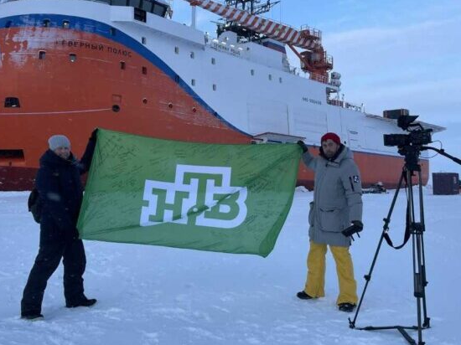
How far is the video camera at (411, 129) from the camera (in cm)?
344.5
